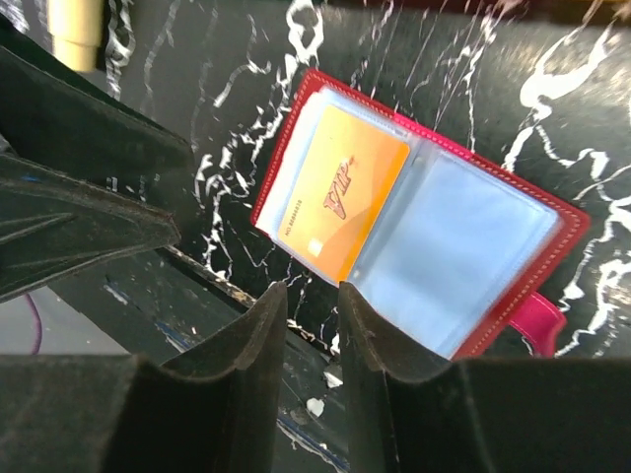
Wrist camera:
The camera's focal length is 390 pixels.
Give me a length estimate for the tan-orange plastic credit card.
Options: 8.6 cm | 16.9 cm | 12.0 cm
8.6 cm

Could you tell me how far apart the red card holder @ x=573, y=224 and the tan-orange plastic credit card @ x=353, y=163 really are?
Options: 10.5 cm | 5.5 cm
10.5 cm

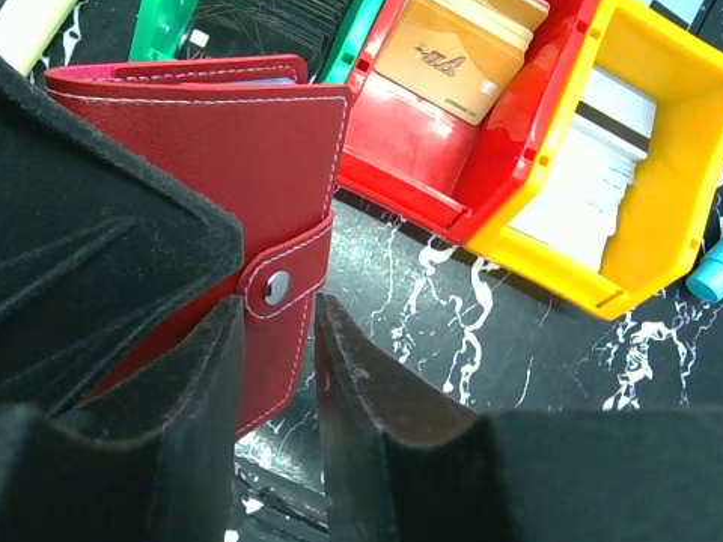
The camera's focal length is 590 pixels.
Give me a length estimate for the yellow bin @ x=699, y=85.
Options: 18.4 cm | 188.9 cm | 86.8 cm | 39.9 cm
18.4 cm

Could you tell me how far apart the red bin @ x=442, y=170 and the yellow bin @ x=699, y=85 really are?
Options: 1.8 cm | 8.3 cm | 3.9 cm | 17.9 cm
17.9 cm

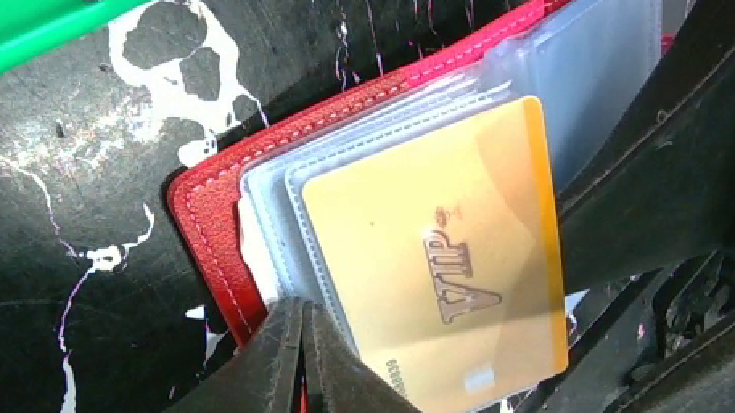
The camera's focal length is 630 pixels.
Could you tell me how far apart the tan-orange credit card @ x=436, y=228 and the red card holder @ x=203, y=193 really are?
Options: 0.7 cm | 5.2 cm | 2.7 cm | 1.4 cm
5.2 cm

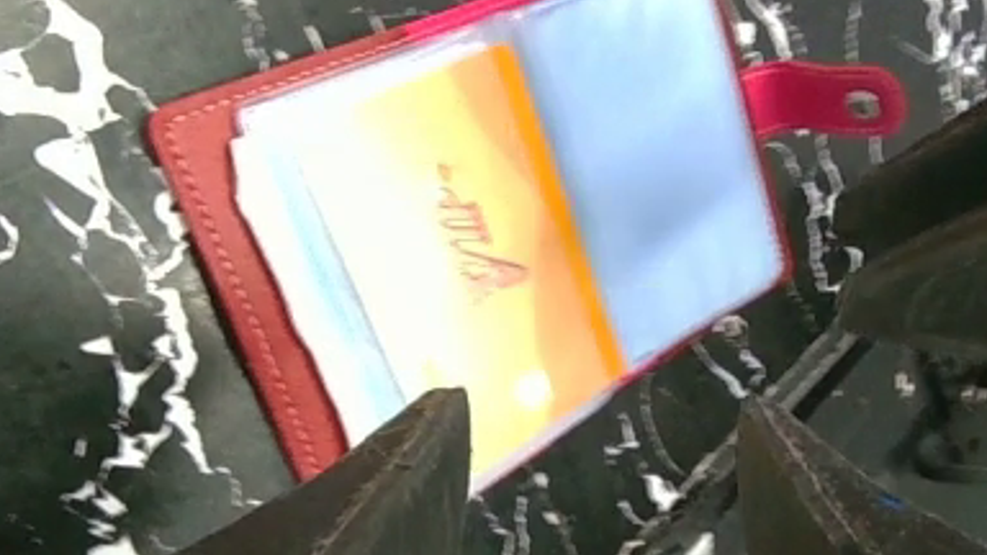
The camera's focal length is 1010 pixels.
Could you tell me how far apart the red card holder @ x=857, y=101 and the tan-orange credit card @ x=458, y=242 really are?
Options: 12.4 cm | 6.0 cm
12.4 cm

